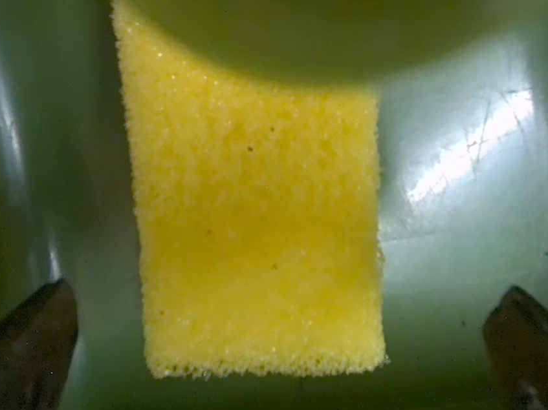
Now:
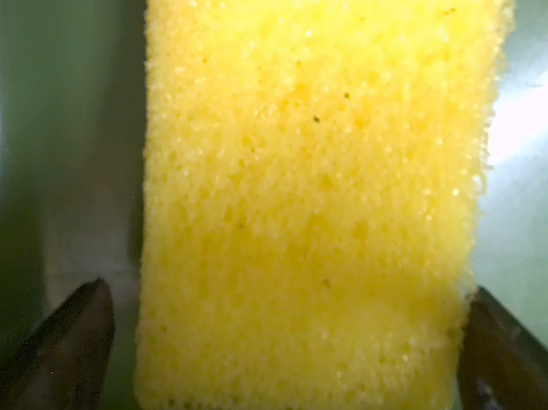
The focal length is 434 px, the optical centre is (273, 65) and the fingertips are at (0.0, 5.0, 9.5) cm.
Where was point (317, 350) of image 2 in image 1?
[277, 317]
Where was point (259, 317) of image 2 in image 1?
[230, 297]
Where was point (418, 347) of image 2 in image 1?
[351, 304]
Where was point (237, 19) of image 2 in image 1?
[185, 85]
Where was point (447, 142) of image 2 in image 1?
[347, 154]
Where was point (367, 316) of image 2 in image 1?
[309, 286]
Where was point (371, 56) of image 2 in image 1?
[283, 99]
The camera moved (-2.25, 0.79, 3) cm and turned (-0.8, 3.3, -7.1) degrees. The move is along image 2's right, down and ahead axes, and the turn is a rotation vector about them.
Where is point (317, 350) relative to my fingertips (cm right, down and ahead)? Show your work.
Match in image 1: (277, 317)
Lens distortion: small
Without the rotation = (277, 317) rotated by (0.8, -3.3, 7.1) degrees = (221, 307)
Parallax in x = 221 - 317 = -96 px
Pixels from centre = 221 - 273 = -52 px
Depth = (focal length * move right - pixels from centre * move ahead) / parallax = (434 * (-2.25) - (-52) * 3) / (-96) = (-976.5 - (-156)) / (-96) = -820.5 / (-96) = 8.5 cm
Right of the camera ~ 0.9 cm
Down from the camera ~ 5.3 cm
From the fingertips = (right, down, depth) - fingertips = (0.9, 5.3, 8.5) - (0.0, 5.0, 9.5) = (0.9, 0.3, -1.0) cm
Would closing now pinch that exact spot? yes
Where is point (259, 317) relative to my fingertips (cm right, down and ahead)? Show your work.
Match in image 1: (230, 297)
Lens distortion: small
Without the rotation = (230, 297) rotated by (0.8, -3.3, 7.1) degrees = (177, 283)
Parallax in x = 177 - 259 = -82 px
Pixels from centre = 177 - 273 = -96 px
Depth = (focal length * move right - pixels from centre * move ahead) / parallax = (434 * (-2.25) - (-96) * 3) / (-82) = (-976.5 - (-288)) / (-82) = -688.5 / (-82) = 8.4 cm
Right of the camera ~ -0.3 cm
Down from the camera ~ 4.6 cm
From the fingertips = (right, down, depth) - fingertips = (-0.3, 4.6, 8.4) - (0.0, 5.0, 9.5) = (-0.3, -0.4, -1.1) cm
Would closing now pinch that exact spot? yes
